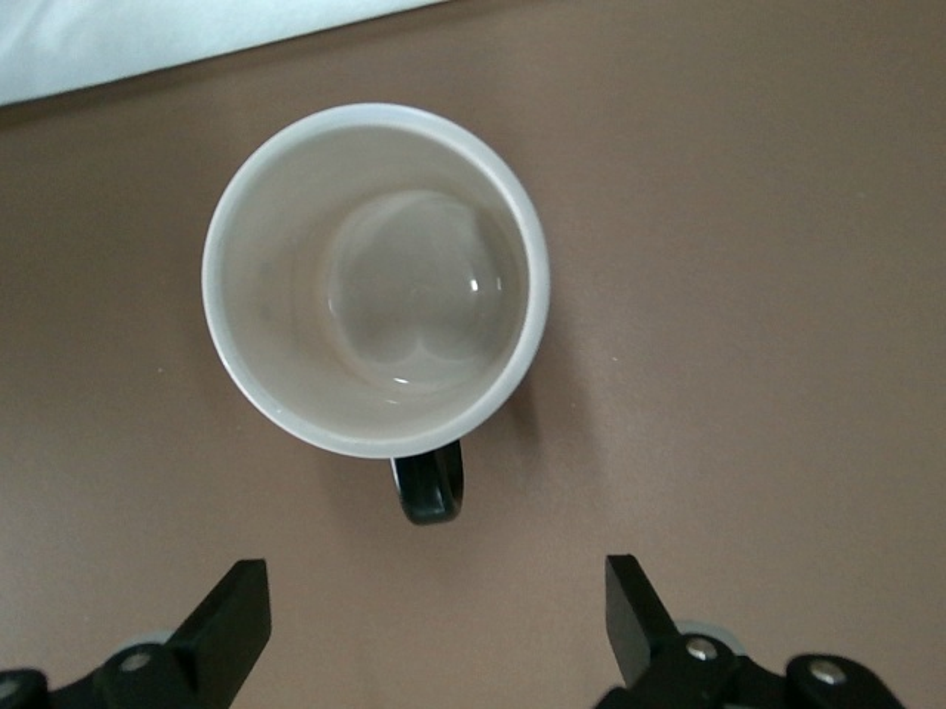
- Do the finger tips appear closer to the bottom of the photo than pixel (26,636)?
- no
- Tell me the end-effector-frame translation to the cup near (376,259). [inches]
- left 1.2 in, then up 3.6 in, then forward 3.5 in
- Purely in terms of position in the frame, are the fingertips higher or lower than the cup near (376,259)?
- lower
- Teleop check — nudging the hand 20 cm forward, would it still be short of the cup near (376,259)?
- no
